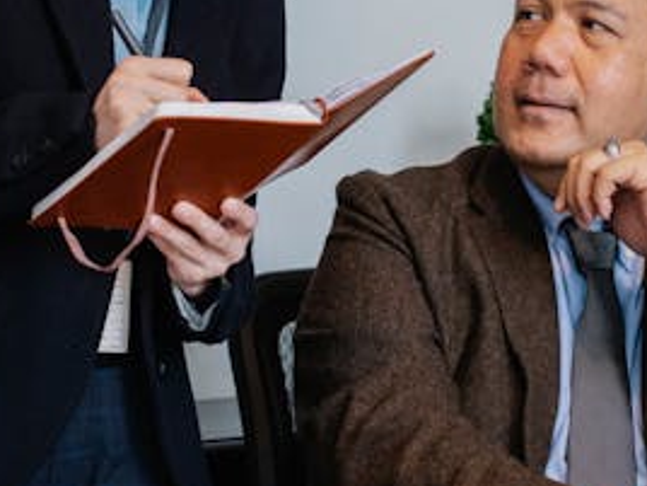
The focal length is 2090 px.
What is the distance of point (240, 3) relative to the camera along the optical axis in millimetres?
2128

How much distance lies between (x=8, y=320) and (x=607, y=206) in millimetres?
562

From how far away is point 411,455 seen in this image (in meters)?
1.77

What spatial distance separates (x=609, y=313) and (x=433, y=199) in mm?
203

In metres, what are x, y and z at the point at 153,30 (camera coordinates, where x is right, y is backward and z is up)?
(-0.17, -2.11, 0.21)

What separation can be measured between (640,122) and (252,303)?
0.43m

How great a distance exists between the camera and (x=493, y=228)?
2008mm

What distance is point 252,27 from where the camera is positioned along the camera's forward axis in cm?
214

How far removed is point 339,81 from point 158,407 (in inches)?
50.0

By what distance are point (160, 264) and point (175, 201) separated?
20cm

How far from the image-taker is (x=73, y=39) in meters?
2.00

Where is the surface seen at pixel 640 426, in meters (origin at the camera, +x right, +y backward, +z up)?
(0.29, -1.93, -0.17)

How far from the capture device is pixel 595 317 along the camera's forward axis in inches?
78.2

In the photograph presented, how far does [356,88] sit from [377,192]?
0.26 meters

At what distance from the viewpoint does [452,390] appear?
6.22ft

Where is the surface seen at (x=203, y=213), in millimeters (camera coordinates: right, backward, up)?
(-108, -1896, 26)

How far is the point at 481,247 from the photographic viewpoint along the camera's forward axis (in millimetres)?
1986

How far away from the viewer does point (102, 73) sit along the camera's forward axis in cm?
202
